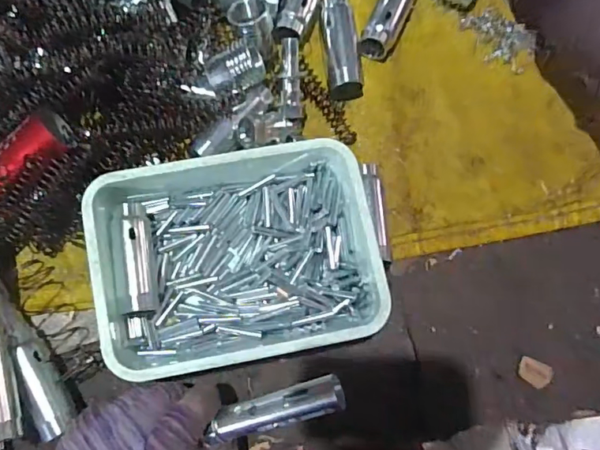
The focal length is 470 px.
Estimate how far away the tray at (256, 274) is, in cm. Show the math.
Opposite edges: (91, 284), (379, 233)
Real size: about 18.9 cm
Size in the image = sqrt((379 - 91)^2 + (284 - 233)^2) = 292 px
Depth = focal length * real size / size in the image = 470 * 18.9 / 292 = 30.4 cm
